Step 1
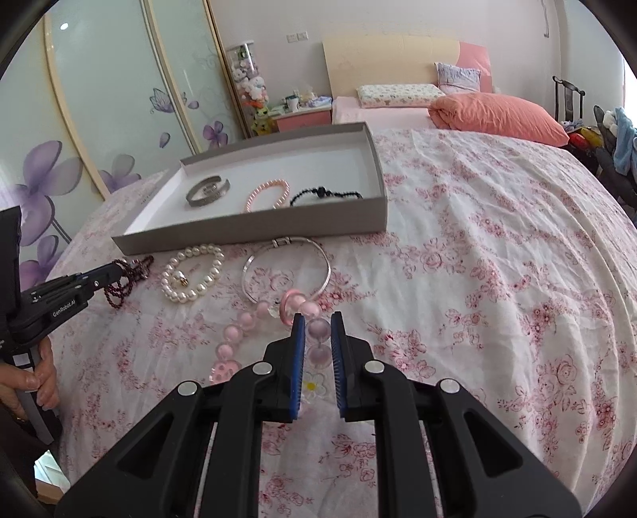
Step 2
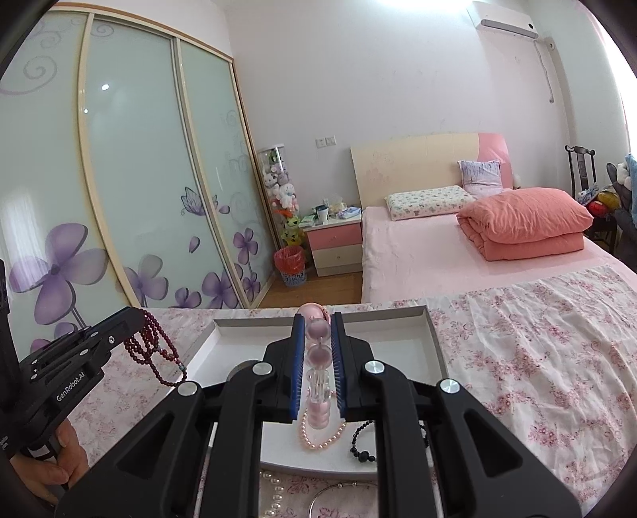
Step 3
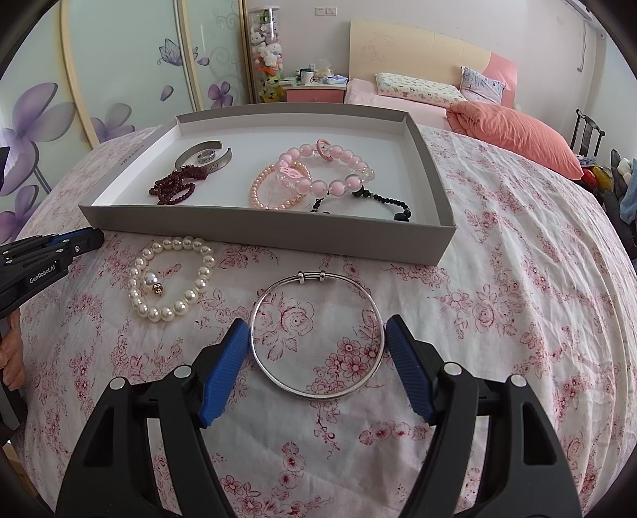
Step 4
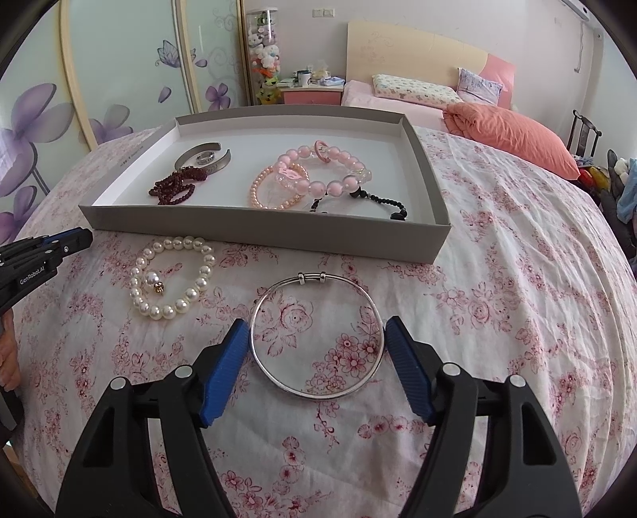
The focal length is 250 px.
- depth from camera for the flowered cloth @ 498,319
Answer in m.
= 0.123
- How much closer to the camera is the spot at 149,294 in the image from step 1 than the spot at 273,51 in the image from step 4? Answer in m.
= 1.206
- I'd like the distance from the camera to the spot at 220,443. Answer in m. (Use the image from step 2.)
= 0.041
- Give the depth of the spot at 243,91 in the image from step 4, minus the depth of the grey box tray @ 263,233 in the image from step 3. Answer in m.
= 1.598
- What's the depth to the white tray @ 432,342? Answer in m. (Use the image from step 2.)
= 0.252
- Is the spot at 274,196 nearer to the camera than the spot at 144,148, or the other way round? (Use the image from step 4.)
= spot at 274,196
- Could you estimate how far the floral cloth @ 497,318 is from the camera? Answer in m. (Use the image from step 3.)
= 0.120
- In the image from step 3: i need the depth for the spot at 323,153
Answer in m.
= 0.214
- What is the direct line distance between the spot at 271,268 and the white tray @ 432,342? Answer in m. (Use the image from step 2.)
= 2.075
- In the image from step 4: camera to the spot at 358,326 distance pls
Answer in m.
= 0.126
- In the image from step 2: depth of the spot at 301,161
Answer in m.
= 2.102
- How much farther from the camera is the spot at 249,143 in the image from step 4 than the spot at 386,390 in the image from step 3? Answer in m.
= 0.157
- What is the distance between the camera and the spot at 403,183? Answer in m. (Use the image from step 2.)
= 1.931
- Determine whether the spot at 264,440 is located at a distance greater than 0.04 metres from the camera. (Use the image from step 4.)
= yes
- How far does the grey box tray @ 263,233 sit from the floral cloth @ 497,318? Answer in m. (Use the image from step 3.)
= 0.155
